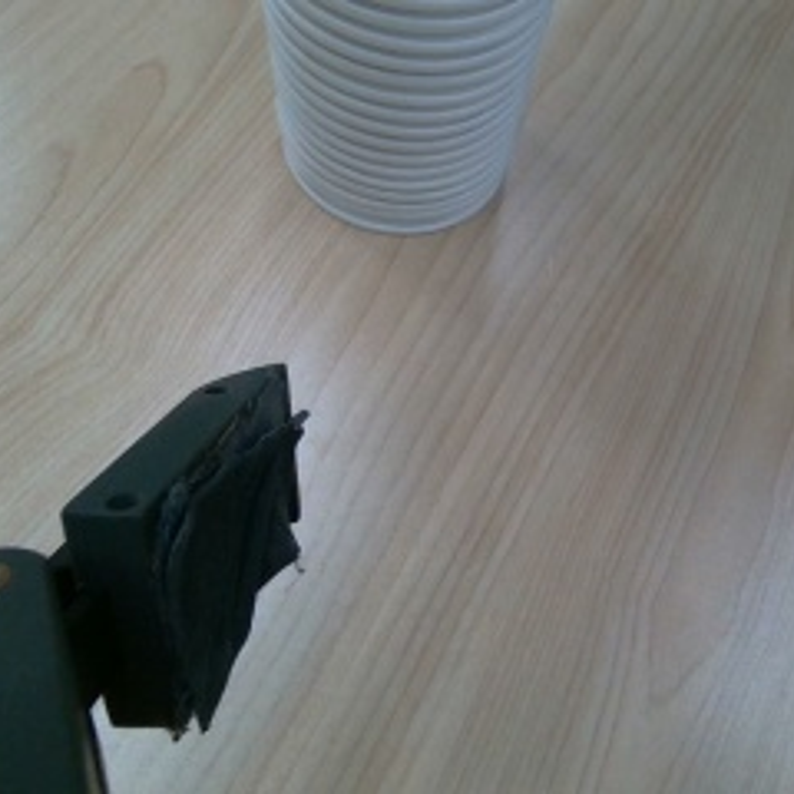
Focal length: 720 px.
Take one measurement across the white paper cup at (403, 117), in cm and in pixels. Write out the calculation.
True size ≈ 6.7 cm
Opposite edges: (279, 117), (521, 117)
Size in the image = 521 − 279 = 242 px
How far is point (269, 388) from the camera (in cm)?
8.4
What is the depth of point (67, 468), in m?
0.179
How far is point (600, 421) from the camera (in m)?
0.209
